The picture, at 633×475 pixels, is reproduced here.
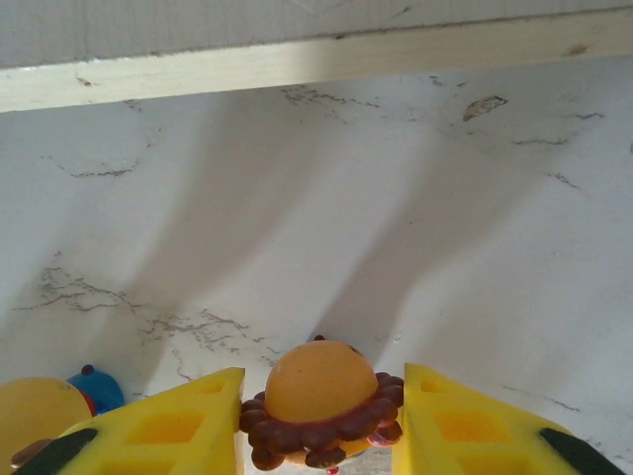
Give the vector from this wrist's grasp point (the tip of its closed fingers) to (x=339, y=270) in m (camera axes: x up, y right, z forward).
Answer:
(0.027, 0.007, 0.028)

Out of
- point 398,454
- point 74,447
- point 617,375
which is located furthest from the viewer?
point 617,375

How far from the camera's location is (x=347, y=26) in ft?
0.187

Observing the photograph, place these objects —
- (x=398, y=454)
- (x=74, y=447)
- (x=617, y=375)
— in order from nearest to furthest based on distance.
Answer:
1. (x=74, y=447)
2. (x=398, y=454)
3. (x=617, y=375)

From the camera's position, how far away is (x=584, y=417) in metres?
0.120

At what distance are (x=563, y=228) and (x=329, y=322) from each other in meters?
0.078

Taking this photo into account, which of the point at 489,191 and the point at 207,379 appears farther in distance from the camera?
the point at 489,191

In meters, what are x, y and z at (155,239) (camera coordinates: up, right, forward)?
(0.000, -0.050, 0.121)

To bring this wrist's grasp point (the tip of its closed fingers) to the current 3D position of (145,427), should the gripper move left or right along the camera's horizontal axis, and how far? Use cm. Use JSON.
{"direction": "left", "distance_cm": 3.2}

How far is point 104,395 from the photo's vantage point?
11.2cm

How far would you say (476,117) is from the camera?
0.121 metres

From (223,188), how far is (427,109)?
0.068 meters

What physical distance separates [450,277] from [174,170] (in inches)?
3.62

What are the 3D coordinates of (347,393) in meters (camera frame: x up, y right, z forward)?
(-0.034, 0.007, 0.086)

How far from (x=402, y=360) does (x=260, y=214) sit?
6.3 centimetres

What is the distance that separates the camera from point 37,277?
0.121 meters

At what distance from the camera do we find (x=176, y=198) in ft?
0.397

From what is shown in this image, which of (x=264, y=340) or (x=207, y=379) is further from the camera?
(x=264, y=340)

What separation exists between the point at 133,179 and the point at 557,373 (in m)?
0.146

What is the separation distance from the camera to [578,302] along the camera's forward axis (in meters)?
0.120

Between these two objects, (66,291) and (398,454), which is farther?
(66,291)

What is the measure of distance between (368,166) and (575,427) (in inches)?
4.07

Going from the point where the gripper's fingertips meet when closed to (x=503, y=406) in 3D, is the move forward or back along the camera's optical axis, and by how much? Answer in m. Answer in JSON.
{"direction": "back", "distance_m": 0.021}

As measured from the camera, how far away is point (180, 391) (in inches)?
3.07

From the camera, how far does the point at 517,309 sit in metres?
0.120

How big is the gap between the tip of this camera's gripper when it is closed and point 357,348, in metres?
0.030

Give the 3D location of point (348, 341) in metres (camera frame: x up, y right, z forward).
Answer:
(-0.031, 0.010, 0.121)
